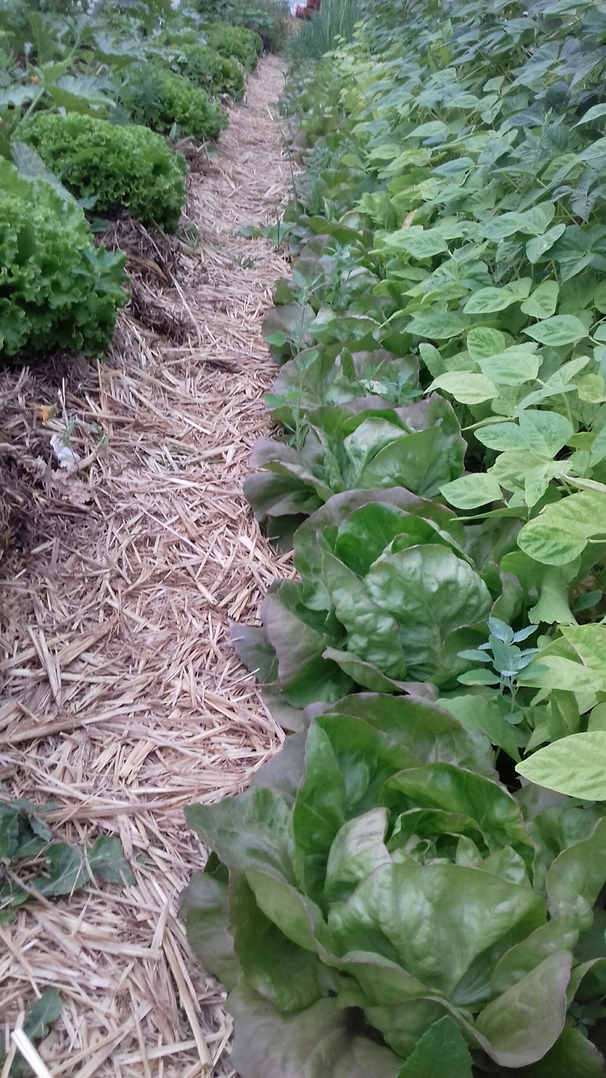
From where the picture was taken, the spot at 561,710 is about 70 cm away.
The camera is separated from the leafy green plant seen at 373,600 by 80 cm.
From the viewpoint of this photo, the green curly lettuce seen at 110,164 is 155 cm away.
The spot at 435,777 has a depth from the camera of 67 cm.
